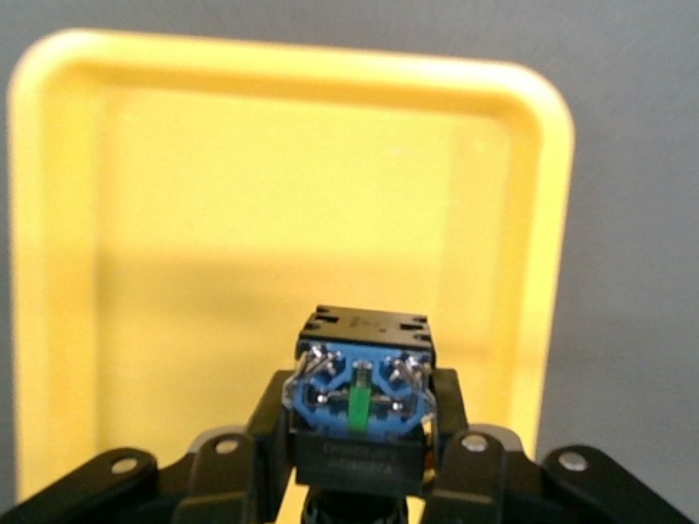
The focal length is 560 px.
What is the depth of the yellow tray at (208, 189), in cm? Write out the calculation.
Physical span: about 26.4 cm
Opposite edges: (13, 264), (557, 253)
Span in pixels = sqrt((557 - 13)^2 + (264 - 253)^2) = 544 px
Distance from the camera = focal length * physical span / span in pixels = 560 * 26.4 / 544 = 27.2 cm
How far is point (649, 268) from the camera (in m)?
0.294
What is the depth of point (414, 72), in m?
0.257
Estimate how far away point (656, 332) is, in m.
0.299
